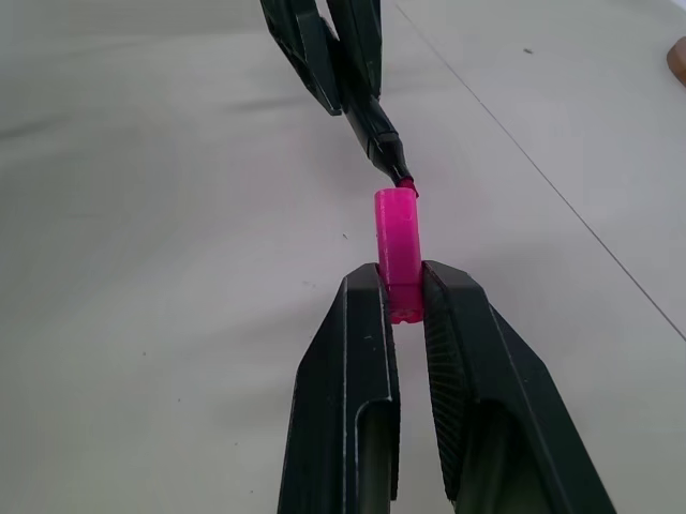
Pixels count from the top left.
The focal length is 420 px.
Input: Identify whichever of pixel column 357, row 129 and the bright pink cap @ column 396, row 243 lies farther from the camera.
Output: pixel column 357, row 129
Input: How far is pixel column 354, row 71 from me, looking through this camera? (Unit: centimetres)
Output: 14.9cm
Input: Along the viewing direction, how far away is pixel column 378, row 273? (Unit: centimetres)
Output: 9.6cm
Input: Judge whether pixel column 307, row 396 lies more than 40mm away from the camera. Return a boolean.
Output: true
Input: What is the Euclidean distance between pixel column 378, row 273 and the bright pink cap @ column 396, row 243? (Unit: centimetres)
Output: 0.8cm
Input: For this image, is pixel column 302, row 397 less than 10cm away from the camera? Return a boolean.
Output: true
